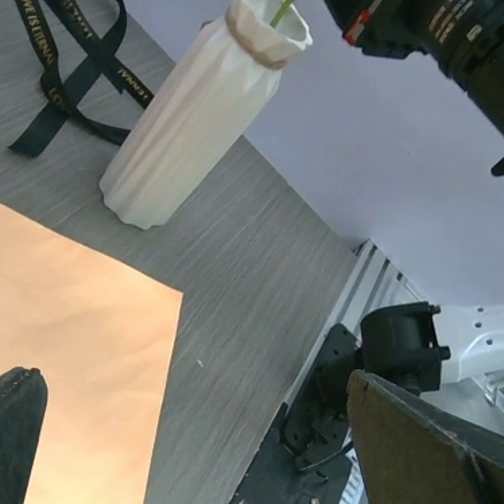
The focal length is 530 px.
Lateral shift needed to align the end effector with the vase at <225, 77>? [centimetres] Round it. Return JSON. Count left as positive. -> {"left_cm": -2}
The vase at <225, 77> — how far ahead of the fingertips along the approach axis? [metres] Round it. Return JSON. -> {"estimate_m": 0.32}
